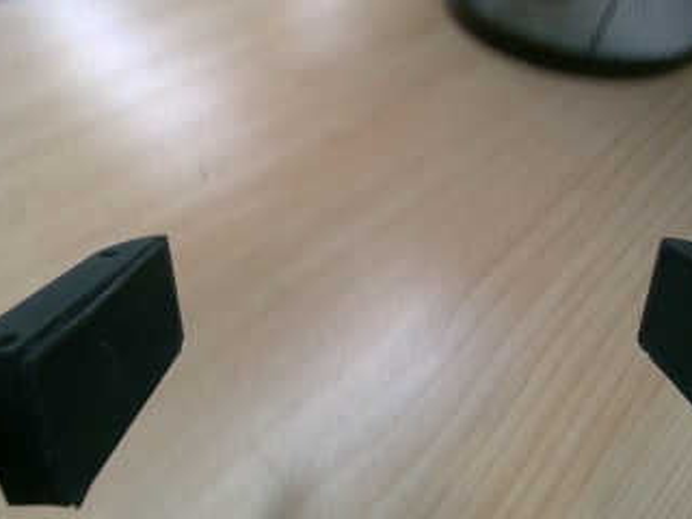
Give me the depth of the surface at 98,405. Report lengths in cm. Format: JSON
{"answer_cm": 7.0}
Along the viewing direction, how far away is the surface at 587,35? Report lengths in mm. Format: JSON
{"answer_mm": 255}
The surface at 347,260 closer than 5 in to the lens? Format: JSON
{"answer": false}
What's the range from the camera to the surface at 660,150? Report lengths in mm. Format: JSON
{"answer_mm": 238}
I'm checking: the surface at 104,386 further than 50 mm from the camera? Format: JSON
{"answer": true}
